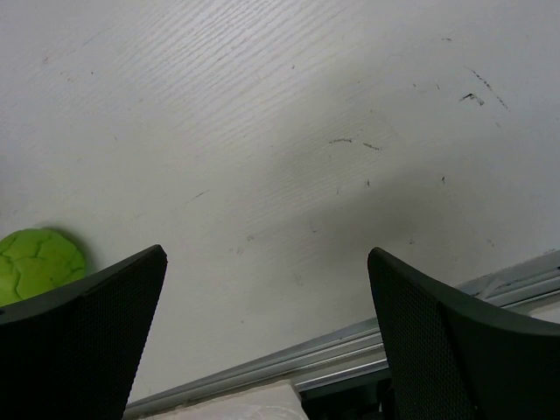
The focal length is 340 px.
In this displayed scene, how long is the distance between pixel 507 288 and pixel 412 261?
0.074 m

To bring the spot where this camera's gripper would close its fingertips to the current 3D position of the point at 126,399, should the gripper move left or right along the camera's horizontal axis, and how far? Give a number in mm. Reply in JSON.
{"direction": "left", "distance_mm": 46}

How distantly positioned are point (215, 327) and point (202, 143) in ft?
0.534

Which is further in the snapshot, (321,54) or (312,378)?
(312,378)

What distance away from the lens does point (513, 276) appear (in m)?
0.251

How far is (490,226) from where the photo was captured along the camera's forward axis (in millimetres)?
241

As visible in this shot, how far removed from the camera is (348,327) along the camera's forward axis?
0.287 meters

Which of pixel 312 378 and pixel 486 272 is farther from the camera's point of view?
pixel 312 378

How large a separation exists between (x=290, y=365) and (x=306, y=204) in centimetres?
15.4

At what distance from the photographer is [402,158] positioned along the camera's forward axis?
23.5 centimetres

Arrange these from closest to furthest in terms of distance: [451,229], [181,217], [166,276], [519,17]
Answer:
[519,17] → [451,229] → [181,217] → [166,276]

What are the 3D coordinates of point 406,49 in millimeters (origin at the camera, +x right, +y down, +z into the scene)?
(79, -104, 212)

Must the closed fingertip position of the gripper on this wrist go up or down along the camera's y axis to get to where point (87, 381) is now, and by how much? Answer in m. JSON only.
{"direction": "down", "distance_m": 0.028}

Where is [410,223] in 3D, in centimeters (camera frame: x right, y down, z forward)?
(9.5, 0.6, 24.9)

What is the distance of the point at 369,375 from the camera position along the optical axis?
0.299 meters

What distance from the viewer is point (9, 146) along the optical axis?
275 millimetres

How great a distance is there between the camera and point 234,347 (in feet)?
1.020

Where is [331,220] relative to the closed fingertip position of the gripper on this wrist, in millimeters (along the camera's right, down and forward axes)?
(44, -13, 107)

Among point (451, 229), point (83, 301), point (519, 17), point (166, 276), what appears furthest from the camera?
point (166, 276)

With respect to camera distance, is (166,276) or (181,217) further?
(166,276)

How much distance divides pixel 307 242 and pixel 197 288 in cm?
10.6

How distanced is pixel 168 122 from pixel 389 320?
0.205 m

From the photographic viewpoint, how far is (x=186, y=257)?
0.286 m

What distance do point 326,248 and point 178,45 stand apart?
0.590ft

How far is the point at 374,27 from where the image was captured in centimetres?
21.1

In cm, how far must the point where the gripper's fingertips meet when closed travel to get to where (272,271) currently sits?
13.3

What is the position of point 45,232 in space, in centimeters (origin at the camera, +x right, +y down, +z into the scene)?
(-19.0, 1.4, 27.5)
